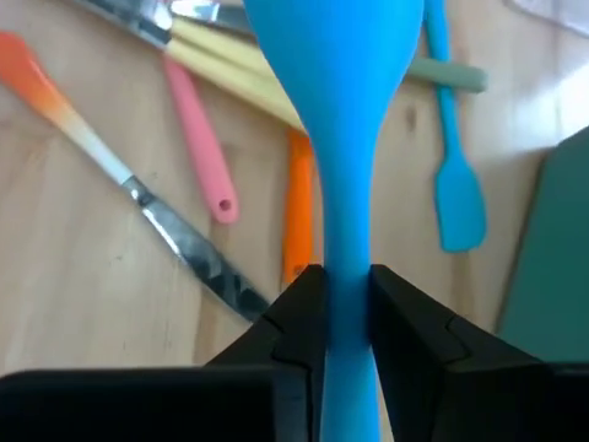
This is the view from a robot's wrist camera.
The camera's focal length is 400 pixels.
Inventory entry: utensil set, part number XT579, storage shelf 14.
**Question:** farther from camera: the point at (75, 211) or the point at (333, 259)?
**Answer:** The point at (75, 211).

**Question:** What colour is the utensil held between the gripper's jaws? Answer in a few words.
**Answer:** Bright blue

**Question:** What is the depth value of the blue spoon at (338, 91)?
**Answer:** 10cm.

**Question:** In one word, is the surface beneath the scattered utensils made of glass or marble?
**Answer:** Wood

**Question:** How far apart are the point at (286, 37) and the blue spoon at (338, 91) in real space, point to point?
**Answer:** 2cm.

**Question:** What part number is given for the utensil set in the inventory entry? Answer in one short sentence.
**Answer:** The part number is XT579.

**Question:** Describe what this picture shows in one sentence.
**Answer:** A black gripper holds a bright blue utensil above a wooden surface scattered with other utensils with colourful handles, with a teal object at the right edge.

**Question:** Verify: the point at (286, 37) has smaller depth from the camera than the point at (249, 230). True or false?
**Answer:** True.

